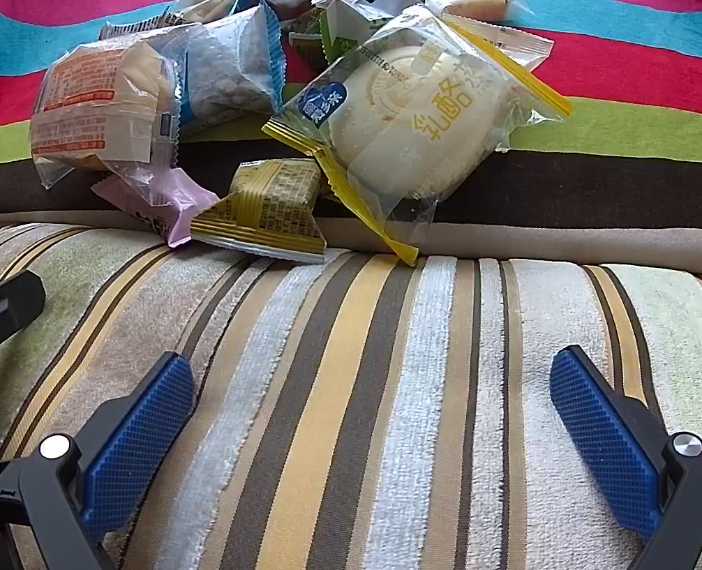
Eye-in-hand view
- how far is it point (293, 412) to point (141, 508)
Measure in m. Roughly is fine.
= 0.05
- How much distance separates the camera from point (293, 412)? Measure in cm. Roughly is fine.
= 10
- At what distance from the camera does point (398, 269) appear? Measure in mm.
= 152
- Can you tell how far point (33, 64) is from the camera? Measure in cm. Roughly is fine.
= 29
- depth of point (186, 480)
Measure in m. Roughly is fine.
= 0.09
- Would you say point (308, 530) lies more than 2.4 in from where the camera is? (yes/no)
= Yes.
